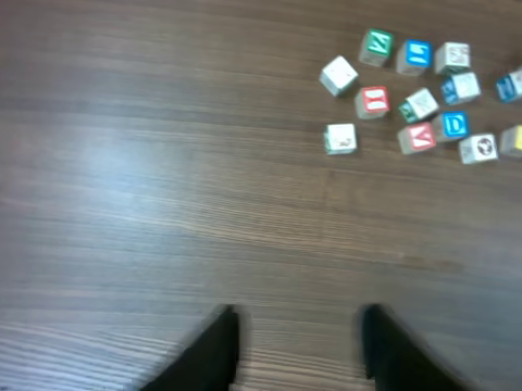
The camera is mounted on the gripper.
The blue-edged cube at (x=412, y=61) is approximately 4.1 centimetres in width.
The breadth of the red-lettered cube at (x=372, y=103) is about 3.9 centimetres.
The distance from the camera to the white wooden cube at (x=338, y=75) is 42.0 centimetres.
